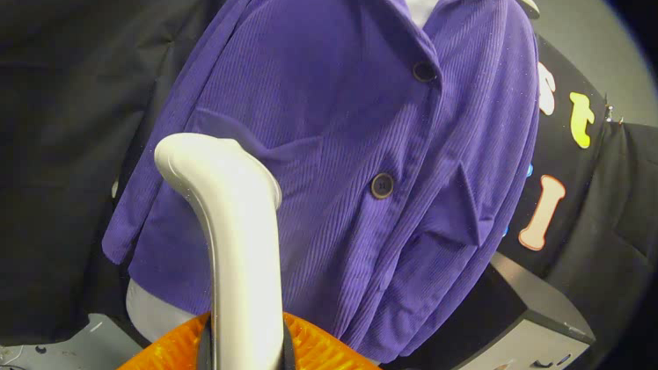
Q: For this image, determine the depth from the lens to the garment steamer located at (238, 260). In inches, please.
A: 4.5 in
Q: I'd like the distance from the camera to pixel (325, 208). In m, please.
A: 0.242 m
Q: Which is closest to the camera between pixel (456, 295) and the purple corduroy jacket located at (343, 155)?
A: the purple corduroy jacket located at (343, 155)
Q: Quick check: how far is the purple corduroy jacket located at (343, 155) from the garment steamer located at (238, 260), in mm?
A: 151 mm
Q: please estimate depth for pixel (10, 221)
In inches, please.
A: 14.1 in
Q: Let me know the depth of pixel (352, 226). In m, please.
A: 0.229 m
